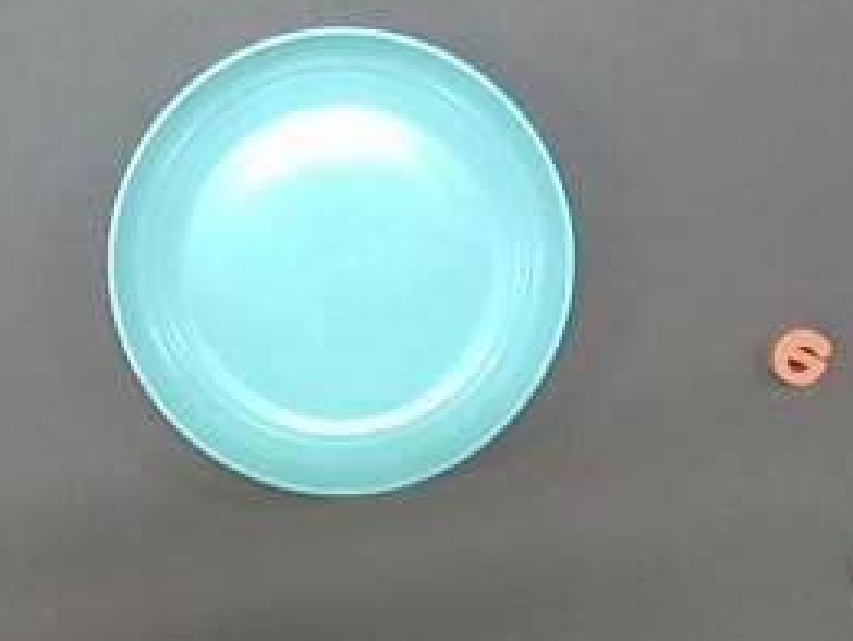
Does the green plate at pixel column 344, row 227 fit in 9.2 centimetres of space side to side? no
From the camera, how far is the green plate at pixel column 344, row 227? 55.4 centimetres
